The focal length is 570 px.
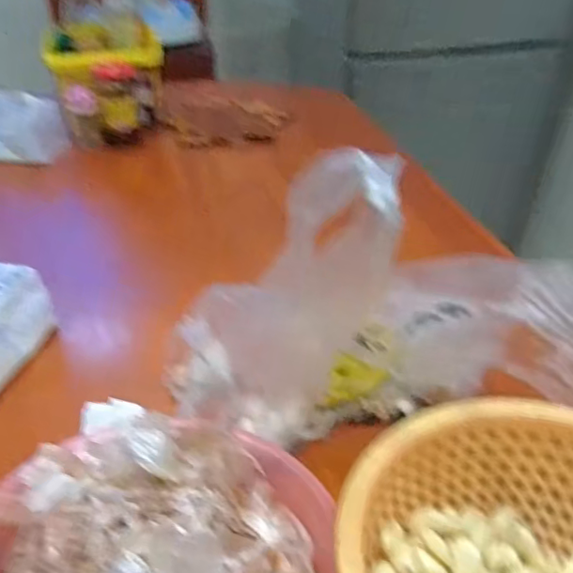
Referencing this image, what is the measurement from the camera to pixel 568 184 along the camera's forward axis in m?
1.700

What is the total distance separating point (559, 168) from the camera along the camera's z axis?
68.52 inches

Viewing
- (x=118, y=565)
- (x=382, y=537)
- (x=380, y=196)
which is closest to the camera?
(x=380, y=196)

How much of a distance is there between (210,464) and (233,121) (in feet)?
2.853

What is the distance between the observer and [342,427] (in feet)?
1.645

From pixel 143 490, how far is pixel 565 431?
290mm

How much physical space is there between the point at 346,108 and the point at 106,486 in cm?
103.2

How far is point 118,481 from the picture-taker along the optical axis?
13.74 inches

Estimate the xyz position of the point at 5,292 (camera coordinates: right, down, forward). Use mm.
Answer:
(-275, 8, 549)

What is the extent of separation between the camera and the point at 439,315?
0.443 metres

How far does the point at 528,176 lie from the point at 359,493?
1.724 metres

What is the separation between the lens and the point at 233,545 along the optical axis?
32.6 centimetres

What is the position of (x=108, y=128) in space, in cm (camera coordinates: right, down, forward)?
(-30.3, -25.5, 101.5)

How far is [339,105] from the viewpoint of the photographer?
1.247 meters

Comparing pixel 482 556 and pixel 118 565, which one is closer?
pixel 118 565

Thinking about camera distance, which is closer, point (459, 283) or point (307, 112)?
point (459, 283)

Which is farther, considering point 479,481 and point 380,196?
point 479,481

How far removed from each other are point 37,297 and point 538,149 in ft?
5.335

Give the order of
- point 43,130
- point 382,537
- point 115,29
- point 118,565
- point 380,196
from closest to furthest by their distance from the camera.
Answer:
point 380,196 → point 118,565 → point 382,537 → point 43,130 → point 115,29

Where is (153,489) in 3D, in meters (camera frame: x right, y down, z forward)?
(-0.087, 0.133, 0.352)

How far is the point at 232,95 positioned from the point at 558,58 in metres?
1.020

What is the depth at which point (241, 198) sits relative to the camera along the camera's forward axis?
989 mm

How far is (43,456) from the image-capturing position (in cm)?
36.4
